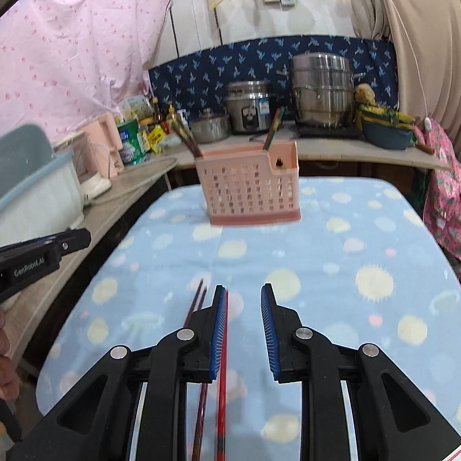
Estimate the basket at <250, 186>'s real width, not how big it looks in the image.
Approximately 17.9 cm.
